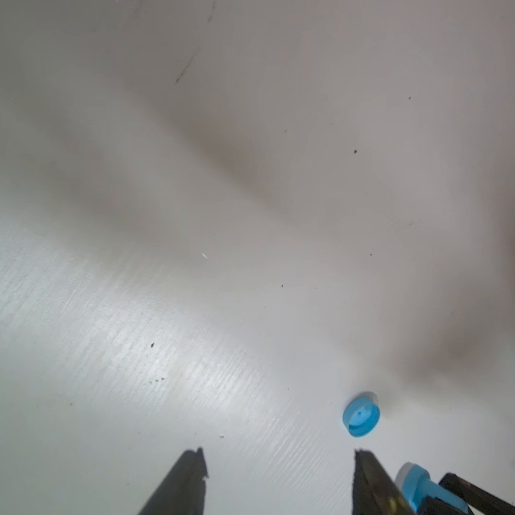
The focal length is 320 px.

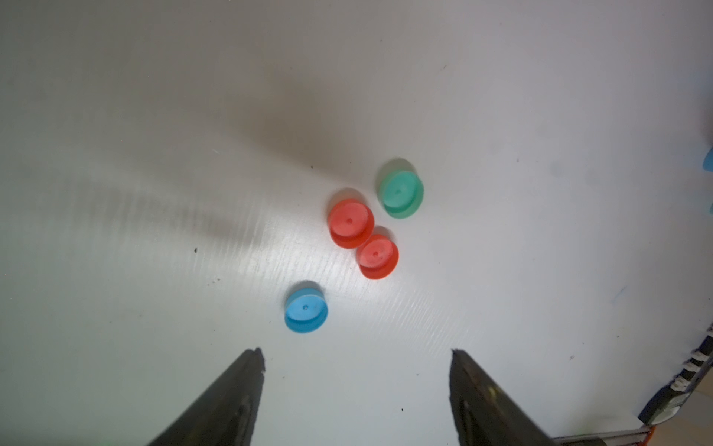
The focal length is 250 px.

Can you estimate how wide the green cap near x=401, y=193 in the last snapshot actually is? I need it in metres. 0.027
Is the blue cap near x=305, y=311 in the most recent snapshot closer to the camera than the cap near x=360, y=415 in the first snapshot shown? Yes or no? Yes
